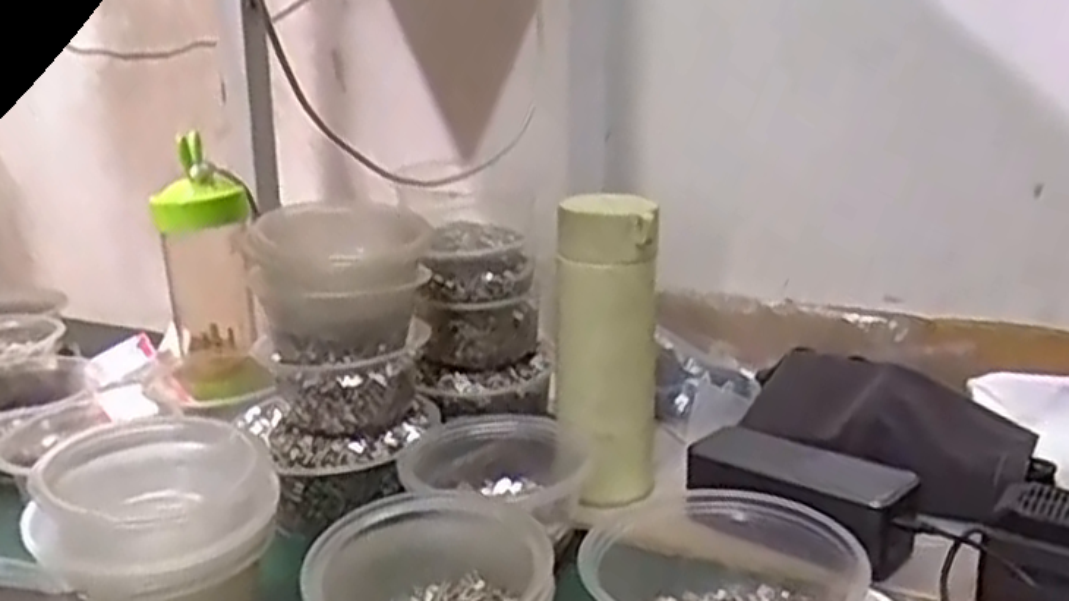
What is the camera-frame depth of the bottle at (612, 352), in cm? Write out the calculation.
Edges: (608, 194), (602, 509)
Real size across the view ≈ 20.4 cm
Size in pixels = √((608 - 602)² + (509 - 194)²) = 315 px
Focal length ≈ 1030 px
Depth = focal length · real size / size in pixels = 1030 · 20.4 / 315 = 66.7 cm
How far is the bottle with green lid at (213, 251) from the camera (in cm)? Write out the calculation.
Edges: (187, 131), (233, 397)
Real size across the view ≈ 22.1 cm
Size in pixels = √((233 - 187)² + (397 - 131)²) = 270 px
Depth = focal length · real size / size in pixels = 1030 · 22.1 / 270 = 84.3 cm
